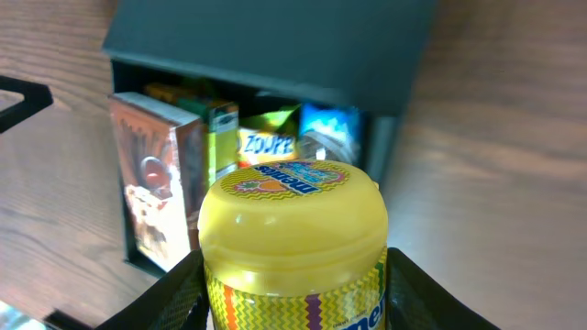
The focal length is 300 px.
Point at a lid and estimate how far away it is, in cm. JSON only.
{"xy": [292, 225], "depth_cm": 7.1}
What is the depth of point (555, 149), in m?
0.188
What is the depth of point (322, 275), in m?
0.070
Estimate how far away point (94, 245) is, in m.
0.427
